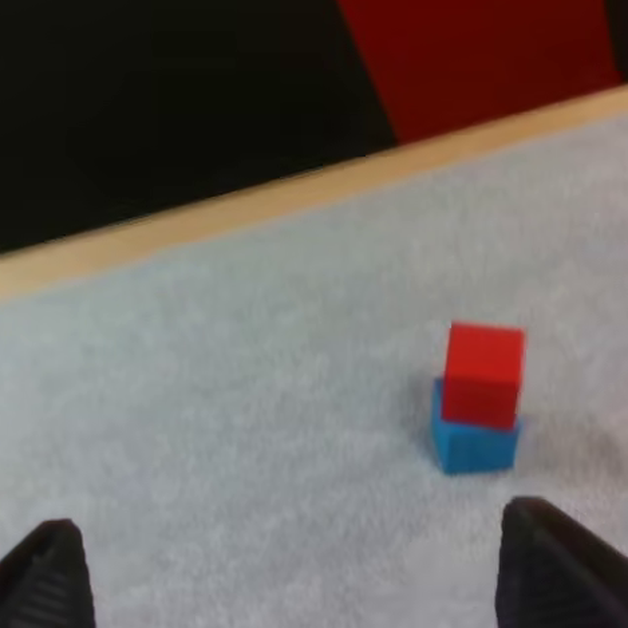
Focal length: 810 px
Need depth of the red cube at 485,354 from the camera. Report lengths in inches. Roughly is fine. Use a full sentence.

The camera is separated from the red cube at 485,354 by 17 in.

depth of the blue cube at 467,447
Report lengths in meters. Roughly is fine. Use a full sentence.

In camera coordinates, the blue cube at 467,447 has a depth of 0.45 m.

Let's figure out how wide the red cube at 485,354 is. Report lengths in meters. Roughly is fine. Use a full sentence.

The breadth of the red cube at 485,354 is about 0.04 m.

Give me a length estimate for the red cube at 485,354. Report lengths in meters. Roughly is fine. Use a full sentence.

Based on the photo, the length of the red cube at 485,354 is estimated at 0.05 m.

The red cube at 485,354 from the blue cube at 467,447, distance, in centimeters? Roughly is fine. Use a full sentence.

The actual distance between the red cube at 485,354 and the blue cube at 467,447 is close to 6 cm.

